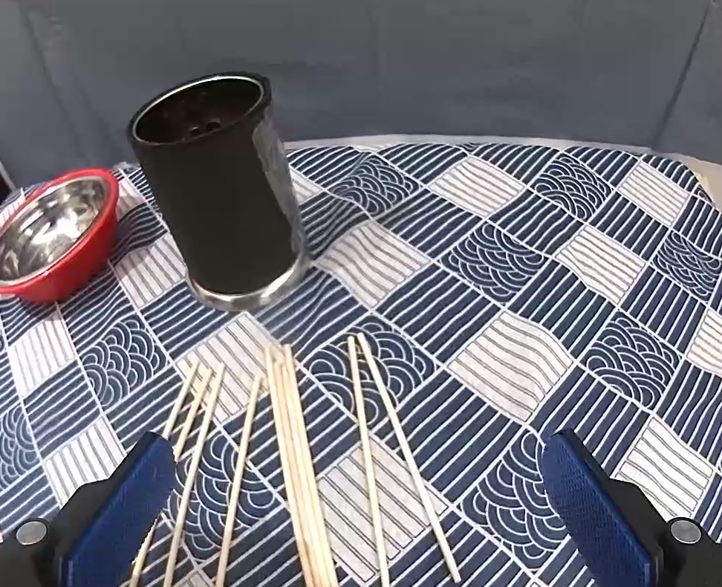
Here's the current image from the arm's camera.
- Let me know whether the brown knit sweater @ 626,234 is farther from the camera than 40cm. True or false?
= not in frame
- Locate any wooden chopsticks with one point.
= 295,475
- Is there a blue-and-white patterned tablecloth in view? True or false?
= true
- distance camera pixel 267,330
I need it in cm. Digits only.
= 36.1
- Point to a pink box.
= not in the image
